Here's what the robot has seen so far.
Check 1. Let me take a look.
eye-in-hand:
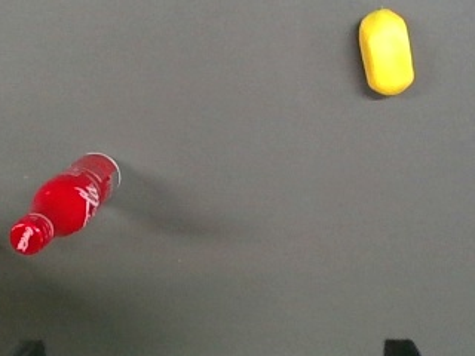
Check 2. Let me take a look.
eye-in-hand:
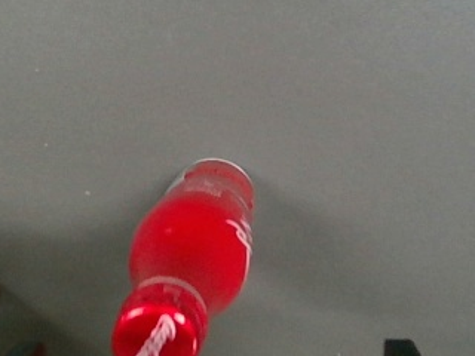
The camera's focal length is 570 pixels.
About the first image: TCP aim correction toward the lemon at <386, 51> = 141 mm right / 101 mm up.
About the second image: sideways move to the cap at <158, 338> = 16 mm left.
